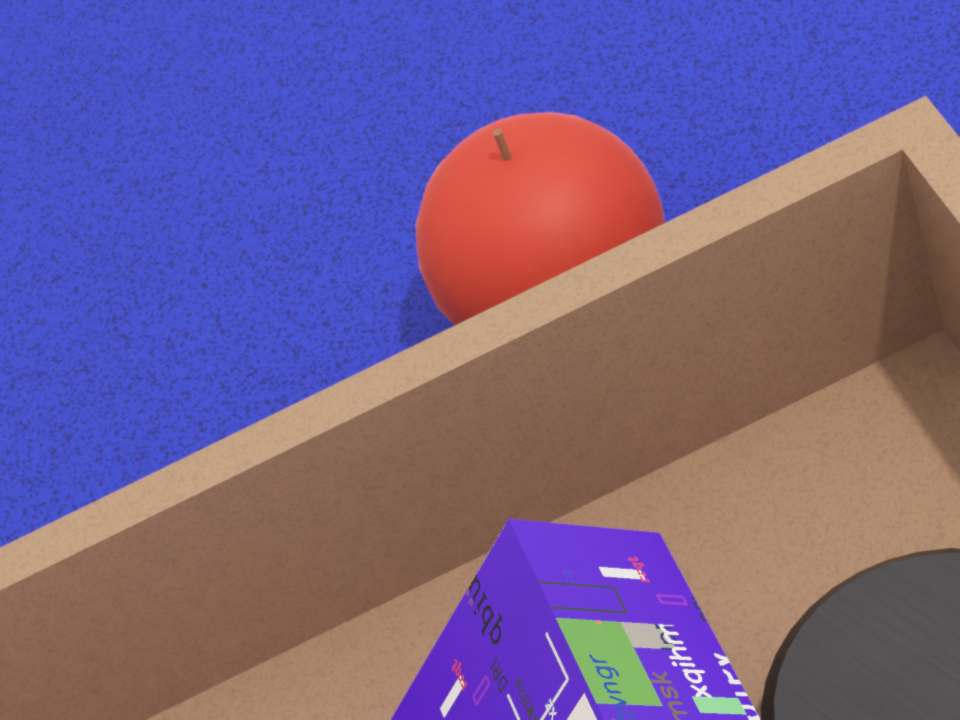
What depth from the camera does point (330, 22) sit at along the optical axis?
30.71 inches

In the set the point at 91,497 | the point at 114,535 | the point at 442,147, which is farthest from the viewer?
the point at 442,147

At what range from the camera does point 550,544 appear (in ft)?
1.613

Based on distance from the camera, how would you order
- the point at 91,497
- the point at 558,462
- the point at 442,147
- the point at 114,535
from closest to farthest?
1. the point at 114,535
2. the point at 558,462
3. the point at 91,497
4. the point at 442,147

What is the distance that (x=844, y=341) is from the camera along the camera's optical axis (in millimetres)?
599

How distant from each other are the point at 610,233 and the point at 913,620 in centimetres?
14.7

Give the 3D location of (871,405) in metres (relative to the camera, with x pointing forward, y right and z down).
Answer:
(0.601, 0.106, 0.012)

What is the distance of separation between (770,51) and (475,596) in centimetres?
27.0

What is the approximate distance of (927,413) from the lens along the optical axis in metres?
0.594

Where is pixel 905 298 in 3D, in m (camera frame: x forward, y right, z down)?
(0.596, 0.114, -0.016)

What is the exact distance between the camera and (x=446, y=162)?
62.7 centimetres

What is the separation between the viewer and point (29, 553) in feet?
1.838

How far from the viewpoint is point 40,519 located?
0.671 meters

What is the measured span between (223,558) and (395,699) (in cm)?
6.0

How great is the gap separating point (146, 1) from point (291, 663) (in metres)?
0.312

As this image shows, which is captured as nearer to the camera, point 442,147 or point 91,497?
point 91,497

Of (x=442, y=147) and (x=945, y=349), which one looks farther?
(x=442, y=147)

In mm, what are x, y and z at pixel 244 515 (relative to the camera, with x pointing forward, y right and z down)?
(567, -60, 40)

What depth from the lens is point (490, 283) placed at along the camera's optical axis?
0.607m

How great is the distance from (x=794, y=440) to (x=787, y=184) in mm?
78

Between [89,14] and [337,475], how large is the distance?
12.64 inches

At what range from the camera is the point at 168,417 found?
2.238 feet

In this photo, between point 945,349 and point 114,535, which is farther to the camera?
point 945,349
